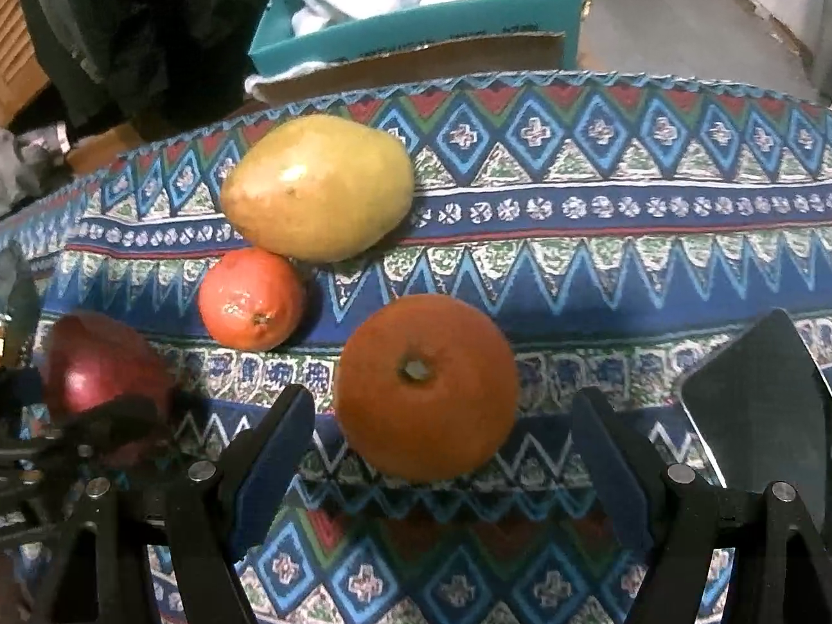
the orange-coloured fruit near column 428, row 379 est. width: 5.8cm.
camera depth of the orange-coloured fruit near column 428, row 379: 10.9cm.
